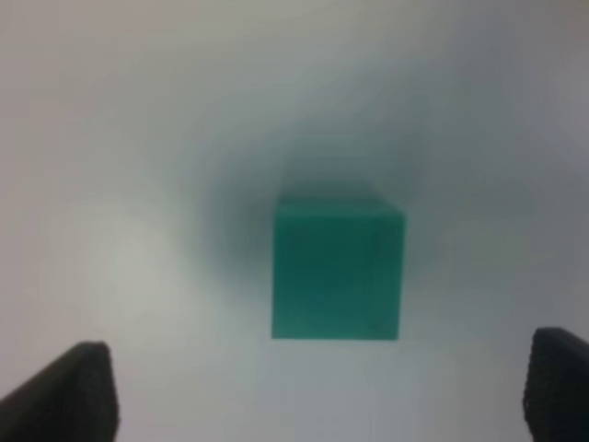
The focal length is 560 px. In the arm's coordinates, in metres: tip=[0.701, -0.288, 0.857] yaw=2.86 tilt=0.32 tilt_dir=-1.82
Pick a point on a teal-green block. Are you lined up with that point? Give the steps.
Teal-green block: at (338, 269)
Where the gripper would land: (297, 281)
Error right in the picture ≈ 0.012 m
Error up in the picture ≈ 0.011 m
Picture right, in the arm's axes = (cos(yaw), sin(yaw)) = (cos(2.86), sin(2.86)) = (-0.961, 0.278)
Picture up, in the arm's axes = (-sin(yaw), cos(yaw)) = (-0.278, -0.961)
Move = error right · picture right + error up · picture up = 0.012 · (-0.961, 0.278) + 0.011 · (-0.278, -0.961) = (-0.015, -0.007) m
Target = tip + move = (0.701, -0.288) + (-0.015, -0.007) = (0.686, -0.295) m
Length of the move = √((-0.015)² + (-0.007)²) = 0.017 m
Lined up (within 0.02 m)? 0.017 < 0.02, so yes
